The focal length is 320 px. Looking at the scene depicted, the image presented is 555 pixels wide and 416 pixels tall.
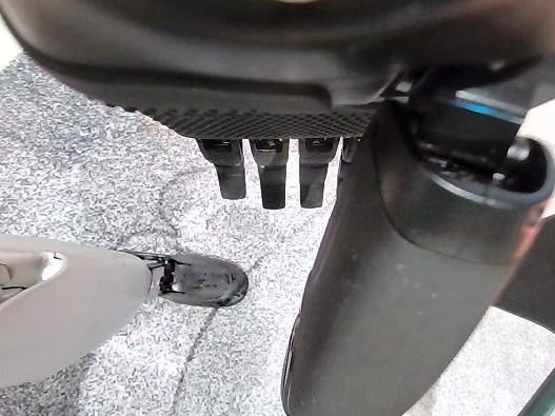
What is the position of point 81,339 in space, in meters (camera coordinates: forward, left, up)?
(0.187, 0.113, -0.077)

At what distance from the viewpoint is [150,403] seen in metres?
0.414

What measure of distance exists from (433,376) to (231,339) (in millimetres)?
423

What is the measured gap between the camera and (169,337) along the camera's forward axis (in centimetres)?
43.8

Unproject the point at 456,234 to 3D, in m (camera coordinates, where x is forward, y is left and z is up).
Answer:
(0.050, -0.029, -0.004)

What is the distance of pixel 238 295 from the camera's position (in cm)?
45.5

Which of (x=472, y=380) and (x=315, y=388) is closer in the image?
(x=315, y=388)

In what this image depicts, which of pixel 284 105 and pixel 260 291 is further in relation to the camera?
pixel 260 291

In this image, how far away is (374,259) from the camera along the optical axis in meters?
0.056

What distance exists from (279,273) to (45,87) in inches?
16.76

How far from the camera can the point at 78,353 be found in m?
0.185

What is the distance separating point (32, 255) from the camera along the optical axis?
0.527 ft

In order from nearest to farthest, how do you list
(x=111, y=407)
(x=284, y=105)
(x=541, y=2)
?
(x=541, y=2), (x=284, y=105), (x=111, y=407)

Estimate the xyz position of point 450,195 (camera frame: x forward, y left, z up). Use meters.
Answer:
(0.048, -0.026, 0.002)

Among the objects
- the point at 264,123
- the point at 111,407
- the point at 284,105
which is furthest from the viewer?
the point at 111,407

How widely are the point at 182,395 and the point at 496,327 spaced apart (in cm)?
52.6

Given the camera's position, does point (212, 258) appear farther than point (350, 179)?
Yes

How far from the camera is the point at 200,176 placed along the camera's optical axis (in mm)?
493

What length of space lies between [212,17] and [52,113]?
21.19 inches

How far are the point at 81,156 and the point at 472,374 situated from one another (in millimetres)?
693

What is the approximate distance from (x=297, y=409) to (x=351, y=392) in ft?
0.061

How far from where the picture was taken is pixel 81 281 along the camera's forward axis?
0.606 ft

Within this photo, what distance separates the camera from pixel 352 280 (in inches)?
2.36
